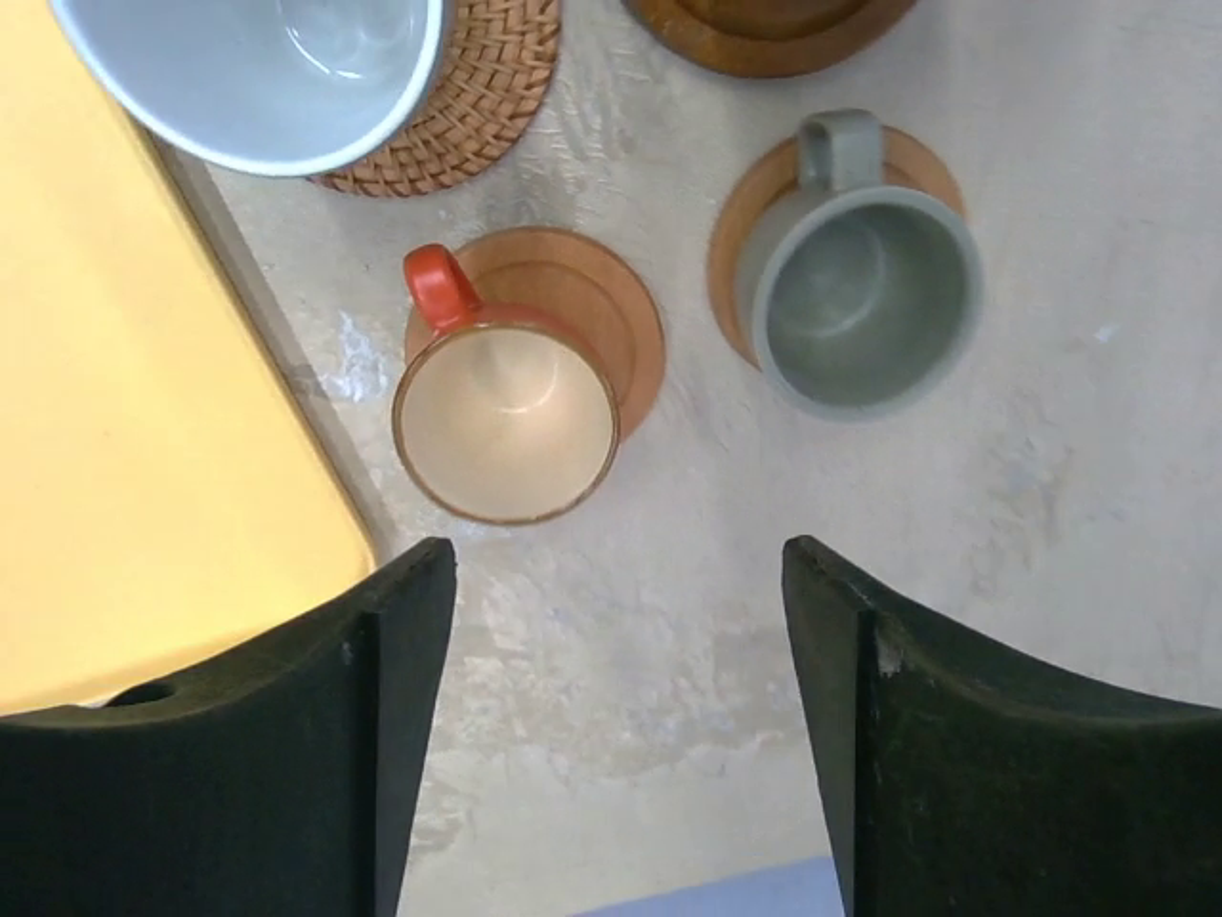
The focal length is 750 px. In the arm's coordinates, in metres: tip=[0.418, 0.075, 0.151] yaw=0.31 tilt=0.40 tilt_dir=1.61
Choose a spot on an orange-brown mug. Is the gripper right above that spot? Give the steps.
Orange-brown mug: pixel (506, 411)
Where the gripper would land: (589, 392)
Error right in the picture ≈ -0.026 m
Error up in the picture ≈ -0.022 m
Picture right, in the arm's axes = (cos(yaw), sin(yaw)) = (cos(0.31), sin(0.31)) = (0.952, 0.305)
Picture up, in the arm's axes = (-sin(yaw), cos(yaw)) = (-0.305, 0.952)
Move = error right · picture right + error up · picture up = -0.026 · (0.952, 0.305) + (-0.022) · (-0.305, 0.952) = (-0.018, -0.029) m
Goal = tip + move = (0.418, 0.075) + (-0.018, -0.029) = (0.400, 0.046) m
Distance to move = √((-0.018)² + (-0.029)²) = 0.034 m
Lined up (within 0.02 m)? 0.034 ≥ 0.02, so no
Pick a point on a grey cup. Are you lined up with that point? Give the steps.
Grey cup: pixel (860, 281)
Where the gripper would land: (589, 392)
Error right in the picture ≈ 0.095 m
Error up in the picture ≈ 0.019 m
Picture right, in the arm's axes = (cos(yaw), sin(yaw)) = (cos(0.31), sin(0.31)) = (0.952, 0.305)
Picture up, in the arm's axes = (-sin(yaw), cos(yaw)) = (-0.305, 0.952)
Move = error right · picture right + error up · picture up = 0.095 · (0.952, 0.305) + 0.019 · (-0.305, 0.952) = (0.085, 0.047) m
Goal = tip + move = (0.418, 0.075) + (0.085, 0.047) = (0.503, 0.122) m
Distance to move = √(0.085² + 0.047²) = 0.097 m
Lined up (within 0.02 m)? 0.097 ≥ 0.02, so no
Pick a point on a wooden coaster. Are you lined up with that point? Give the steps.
Wooden coaster: pixel (558, 272)
Where the gripper would land: (589, 392)
Error right in the picture ≈ -0.006 m
Error up in the picture ≈ 0.023 m
Picture right, in the arm's axes = (cos(yaw), sin(yaw)) = (cos(0.31), sin(0.31)) = (0.952, 0.305)
Picture up, in the arm's axes = (-sin(yaw), cos(yaw)) = (-0.305, 0.952)
Move = error right · picture right + error up · picture up = -0.006 · (0.952, 0.305) + 0.023 · (-0.305, 0.952) = (-0.013, 0.020) m
Goal = tip + move = (0.418, 0.075) + (-0.013, 0.020) = (0.405, 0.095) m
Distance to move = √((-0.013)² + 0.020²) = 0.024 m
Lined up (within 0.02 m)? 0.024 ≥ 0.02, so no
